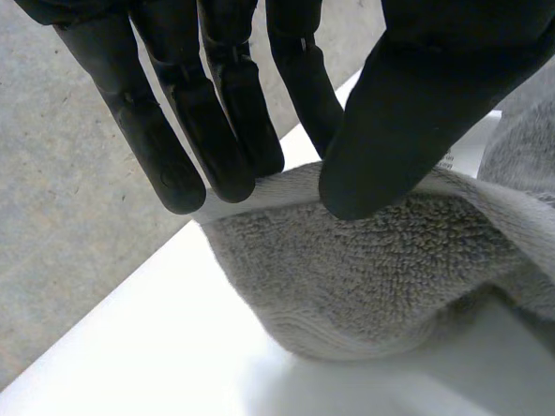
Prompt: In this image, is point column 45, row 165 over 40in away from the camera? Answer yes or no.
Response: No.

Prompt: How far back from the lens is point column 18, row 159?
Response: 20.5in.

Prompt: distance camera point column 42, row 138
Response: 20.9in.

